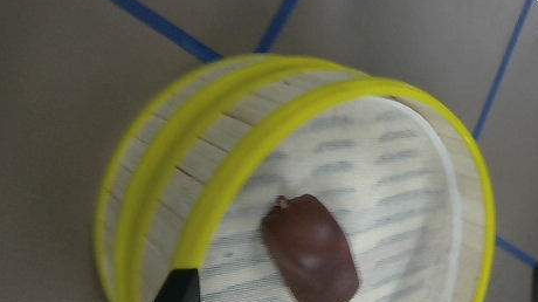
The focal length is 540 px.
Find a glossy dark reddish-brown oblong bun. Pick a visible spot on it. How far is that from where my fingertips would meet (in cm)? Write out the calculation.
Where the fingertips would meet: at (361, 278), depth ≈ 16.0 cm
Glossy dark reddish-brown oblong bun: at (305, 240), depth ≈ 27.9 cm
Forward = object depth - fingertip depth = 27.9 - 16.0 = 11.9 cm
Right of the fingertips ≈ -2.0 cm
Down from the fingertips ≈ 2.4 cm
Total distance = sqrt(forward^2 + right^2 + down^2) = sqrt(11.9^2 + (-2.0)^2 + 2.4^2) = 12.3 cm
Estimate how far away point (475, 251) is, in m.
0.364
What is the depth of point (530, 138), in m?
0.576
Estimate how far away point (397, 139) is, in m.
0.345
